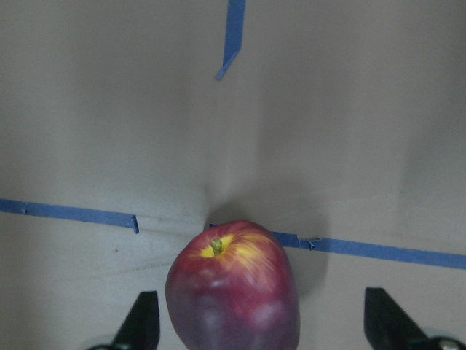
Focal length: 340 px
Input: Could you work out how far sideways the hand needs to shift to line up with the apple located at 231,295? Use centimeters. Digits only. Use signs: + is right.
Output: -1.3
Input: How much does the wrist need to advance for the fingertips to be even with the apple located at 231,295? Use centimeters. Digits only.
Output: 0.9
